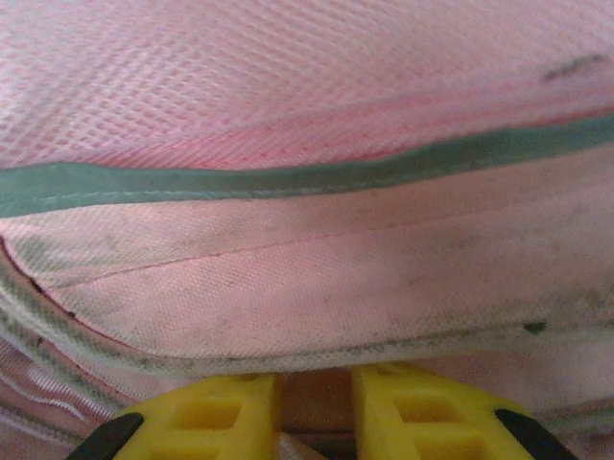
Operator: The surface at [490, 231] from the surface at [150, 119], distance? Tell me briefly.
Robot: Estimated: 6.7 centimeters.
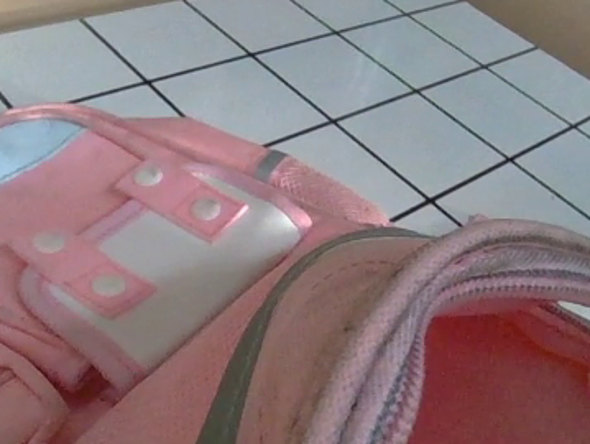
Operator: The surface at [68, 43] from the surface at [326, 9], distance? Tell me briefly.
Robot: Estimated: 25.2 centimeters.
